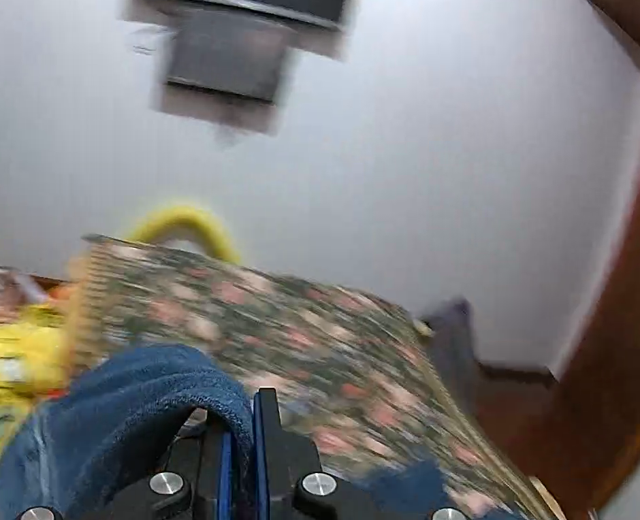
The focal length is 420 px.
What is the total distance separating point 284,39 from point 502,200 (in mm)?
1099

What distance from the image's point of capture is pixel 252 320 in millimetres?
740

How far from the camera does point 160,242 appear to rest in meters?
1.42

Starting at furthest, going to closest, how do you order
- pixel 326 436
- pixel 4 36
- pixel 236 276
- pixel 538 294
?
pixel 538 294
pixel 4 36
pixel 236 276
pixel 326 436

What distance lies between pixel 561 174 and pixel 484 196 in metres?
0.48

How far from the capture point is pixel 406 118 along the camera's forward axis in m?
1.48

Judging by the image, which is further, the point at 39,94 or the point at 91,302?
the point at 39,94

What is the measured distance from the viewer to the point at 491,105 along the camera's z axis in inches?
60.18

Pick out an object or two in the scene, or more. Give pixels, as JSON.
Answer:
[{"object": "jacket sleeve", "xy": [135, 402]}]

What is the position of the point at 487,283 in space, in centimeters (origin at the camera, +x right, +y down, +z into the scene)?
(78.5, 9.4, 183.4)

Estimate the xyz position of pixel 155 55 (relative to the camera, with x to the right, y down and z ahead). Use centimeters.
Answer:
(-51.9, -70.6, 121.2)

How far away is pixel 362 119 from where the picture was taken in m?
1.45

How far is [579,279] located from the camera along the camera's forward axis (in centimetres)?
197.8

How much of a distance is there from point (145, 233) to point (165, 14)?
79.2 cm

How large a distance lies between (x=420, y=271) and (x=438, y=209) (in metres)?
0.27

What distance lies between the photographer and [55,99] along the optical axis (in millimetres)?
1168

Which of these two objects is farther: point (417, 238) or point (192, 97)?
point (417, 238)

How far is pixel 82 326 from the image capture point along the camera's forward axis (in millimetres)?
507
